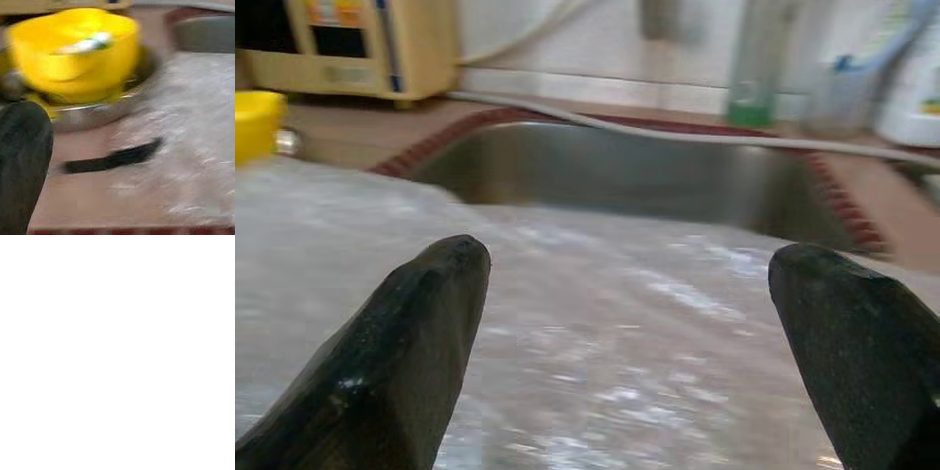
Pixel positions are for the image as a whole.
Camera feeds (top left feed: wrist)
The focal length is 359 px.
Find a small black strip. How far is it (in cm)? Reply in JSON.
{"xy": [112, 157], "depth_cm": 23.1}
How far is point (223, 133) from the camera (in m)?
0.22
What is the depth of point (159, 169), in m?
0.21
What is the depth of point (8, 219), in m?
0.07
